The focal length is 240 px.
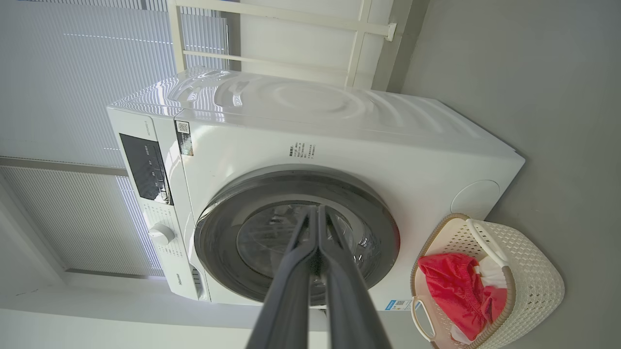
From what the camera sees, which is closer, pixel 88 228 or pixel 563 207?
pixel 563 207

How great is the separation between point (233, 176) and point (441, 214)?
44.5 cm

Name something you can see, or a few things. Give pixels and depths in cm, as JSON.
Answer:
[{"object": "white rail", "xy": [291, 17], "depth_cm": 96.8}]

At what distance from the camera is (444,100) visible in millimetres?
776

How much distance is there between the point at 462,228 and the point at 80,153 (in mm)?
1954

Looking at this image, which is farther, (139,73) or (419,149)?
(139,73)

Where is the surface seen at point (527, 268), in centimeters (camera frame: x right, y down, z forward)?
(33.0, 14.7, 34.5)

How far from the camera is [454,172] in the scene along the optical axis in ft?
1.48

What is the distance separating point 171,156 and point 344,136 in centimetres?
32.9

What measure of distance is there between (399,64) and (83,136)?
1761 millimetres

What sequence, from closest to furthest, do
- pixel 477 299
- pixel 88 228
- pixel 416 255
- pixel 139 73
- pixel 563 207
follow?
pixel 563 207 < pixel 477 299 < pixel 416 255 < pixel 139 73 < pixel 88 228

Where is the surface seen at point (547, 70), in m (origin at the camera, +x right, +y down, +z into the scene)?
(0.460, -0.195, 0.436)

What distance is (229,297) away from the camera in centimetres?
68.6

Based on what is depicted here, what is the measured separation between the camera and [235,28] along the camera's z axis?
3.460 feet

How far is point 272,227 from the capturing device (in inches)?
21.56

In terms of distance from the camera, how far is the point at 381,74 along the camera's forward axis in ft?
3.61

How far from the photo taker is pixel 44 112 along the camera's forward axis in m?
1.25

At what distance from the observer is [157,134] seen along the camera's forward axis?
430 millimetres
